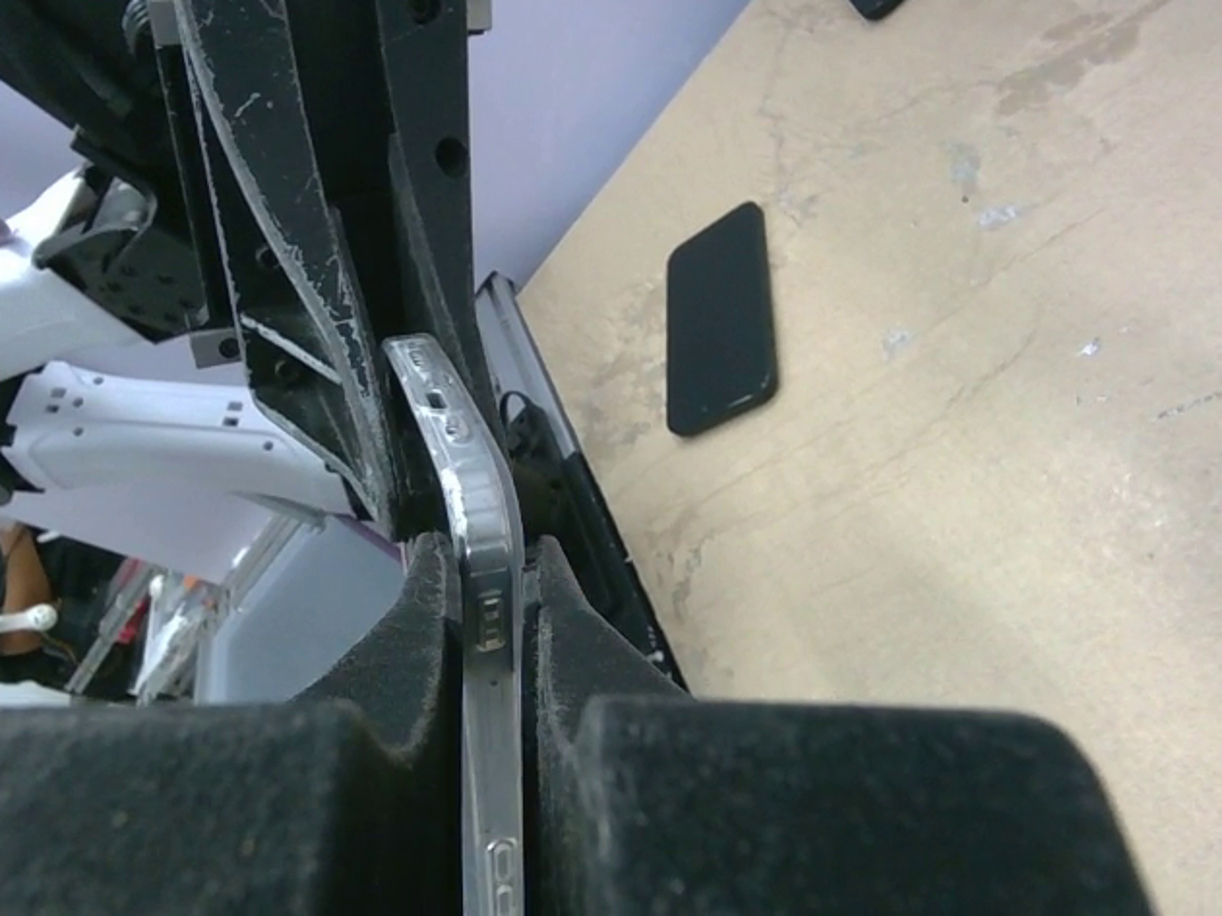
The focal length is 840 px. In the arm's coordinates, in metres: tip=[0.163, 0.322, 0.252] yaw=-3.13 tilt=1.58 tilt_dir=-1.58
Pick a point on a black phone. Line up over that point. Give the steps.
Black phone: at (721, 314)
Going straight down, the gripper lands at: (1087, 812)
Offset right in the image ≈ -0.071 m
Offset up in the image ≈ 0.294 m
Image right, in the arm's axes = (cos(yaw), sin(yaw)) = (cos(-3.13), sin(-3.13)) = (-1.000, -0.012)
Image up, in the arm's axes = (-sin(yaw), cos(yaw)) = (0.012, -1.000)
Move = offset right × image right + offset up × image up = -0.071 × (-1.000, -0.012) + 0.294 × (0.012, -1.000) = (0.075, -0.293) m
Goal = tip + move = (0.163, 0.322) + (0.075, -0.293) = (0.238, 0.029) m
Length of the move = √(0.075² + (-0.293)²) = 0.302 m
Lined up to begin with (within 0.02 m)? 0.302 ≥ 0.02, so no
